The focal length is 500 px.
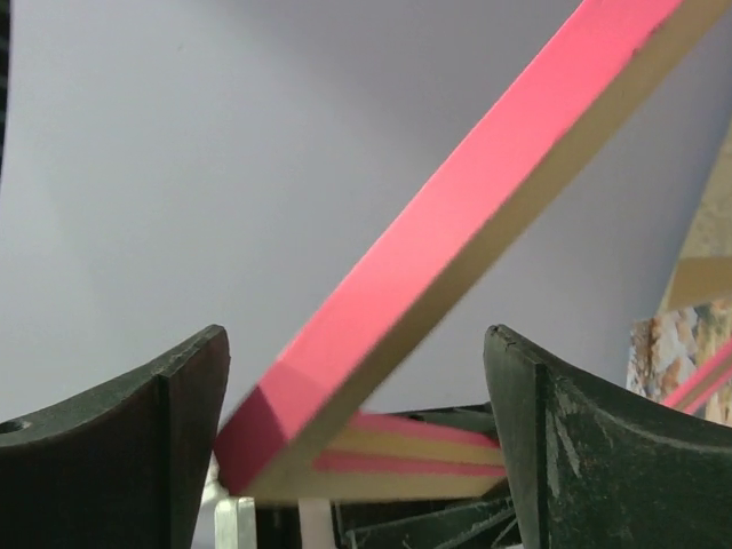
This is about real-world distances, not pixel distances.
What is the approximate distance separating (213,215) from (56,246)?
0.223m

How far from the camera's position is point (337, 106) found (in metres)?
0.641

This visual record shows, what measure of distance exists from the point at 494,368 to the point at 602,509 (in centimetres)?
6.2

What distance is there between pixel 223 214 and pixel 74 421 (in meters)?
0.617

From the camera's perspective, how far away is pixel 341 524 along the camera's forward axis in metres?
0.241

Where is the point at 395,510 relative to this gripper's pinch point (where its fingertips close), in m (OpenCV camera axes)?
(0.017, 0.099, 0.094)

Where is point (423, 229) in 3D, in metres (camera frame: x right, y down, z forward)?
(0.013, -0.010, 0.116)

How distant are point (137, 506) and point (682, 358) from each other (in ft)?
2.142

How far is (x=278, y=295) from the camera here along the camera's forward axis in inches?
27.15

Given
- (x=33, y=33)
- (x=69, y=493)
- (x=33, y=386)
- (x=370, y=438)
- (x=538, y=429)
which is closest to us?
(x=69, y=493)

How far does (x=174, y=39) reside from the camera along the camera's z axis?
2.060ft

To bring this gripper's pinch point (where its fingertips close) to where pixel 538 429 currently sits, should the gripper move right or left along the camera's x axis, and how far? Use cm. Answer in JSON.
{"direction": "right", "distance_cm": 3.8}

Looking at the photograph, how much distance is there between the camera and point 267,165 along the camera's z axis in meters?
0.655

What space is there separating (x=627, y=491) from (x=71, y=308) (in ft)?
2.521

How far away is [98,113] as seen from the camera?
2.110 ft

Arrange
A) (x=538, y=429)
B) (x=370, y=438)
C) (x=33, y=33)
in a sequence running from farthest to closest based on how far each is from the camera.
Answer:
(x=33, y=33), (x=370, y=438), (x=538, y=429)

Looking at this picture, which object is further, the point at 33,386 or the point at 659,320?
the point at 33,386

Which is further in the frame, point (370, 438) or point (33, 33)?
point (33, 33)

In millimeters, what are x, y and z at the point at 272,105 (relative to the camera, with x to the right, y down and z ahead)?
(-120, -217, 641)

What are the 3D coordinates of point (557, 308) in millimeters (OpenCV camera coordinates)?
(268, 47, 696)

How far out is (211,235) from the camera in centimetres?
67.2

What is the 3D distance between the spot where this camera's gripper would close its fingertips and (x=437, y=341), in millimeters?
571

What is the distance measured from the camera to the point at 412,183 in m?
0.661

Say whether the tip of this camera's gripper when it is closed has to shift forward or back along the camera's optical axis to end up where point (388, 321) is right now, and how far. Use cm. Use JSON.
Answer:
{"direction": "back", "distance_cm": 3.6}

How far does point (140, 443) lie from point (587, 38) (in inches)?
4.83

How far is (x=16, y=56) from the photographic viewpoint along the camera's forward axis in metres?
0.632

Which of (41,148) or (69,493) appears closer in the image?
(69,493)
